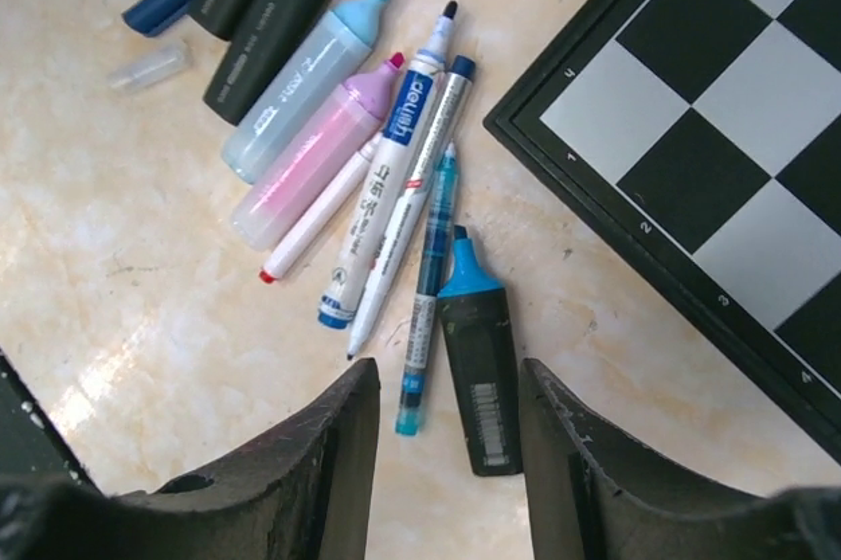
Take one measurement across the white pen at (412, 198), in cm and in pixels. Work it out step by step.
True size ~ 13.1 cm
Edge pixels: (350, 358), (468, 58)
Size in pixels = sqrt((468 - 350)**2 + (358 - 58)**2) = 322 px
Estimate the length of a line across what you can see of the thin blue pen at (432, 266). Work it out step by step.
True size ~ 12.0 cm
Edge pixels: (405, 434), (452, 143)
Size in pixels = sqrt((452 - 405)**2 + (434 - 143)**2) = 295 px
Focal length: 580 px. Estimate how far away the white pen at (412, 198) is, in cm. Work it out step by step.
Depth = focal length * true size / size in pixels = 580 * 13.1 / 322 = 23.6 cm
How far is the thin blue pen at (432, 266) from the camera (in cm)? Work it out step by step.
Depth = focal length * true size / size in pixels = 580 * 12.0 / 295 = 23.6 cm
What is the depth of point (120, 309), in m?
0.288
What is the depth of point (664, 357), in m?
0.219
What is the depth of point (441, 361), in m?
0.243
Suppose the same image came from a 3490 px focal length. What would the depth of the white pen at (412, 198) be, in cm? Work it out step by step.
Depth = focal length * true size / size in pixels = 3490 * 13.1 / 322 = 142.0 cm
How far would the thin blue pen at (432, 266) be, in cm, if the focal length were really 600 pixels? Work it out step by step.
Depth = focal length * true size / size in pixels = 600 * 12.0 / 295 = 24.4 cm
